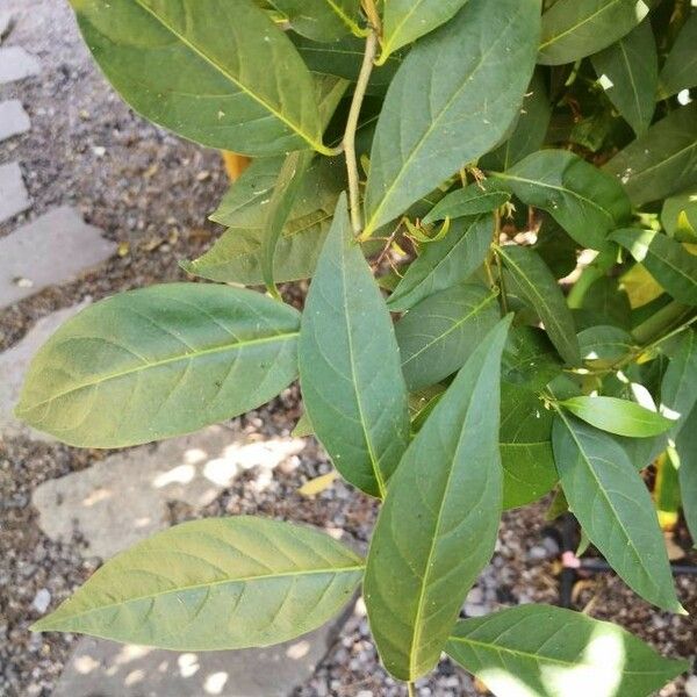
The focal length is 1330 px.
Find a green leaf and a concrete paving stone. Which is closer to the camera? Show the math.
Green leaf: pixel (437, 519), depth: about 48.7 cm
Concrete paving stone: pixel (152, 483), depth: about 158.1 cm
Compare the depths: 48.7 < 158.1
Closer to the camera: green leaf
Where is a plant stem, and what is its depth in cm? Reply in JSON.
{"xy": [353, 129], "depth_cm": 57.7}
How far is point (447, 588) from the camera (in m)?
0.498
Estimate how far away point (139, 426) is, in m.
0.538
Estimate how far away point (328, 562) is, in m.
0.548
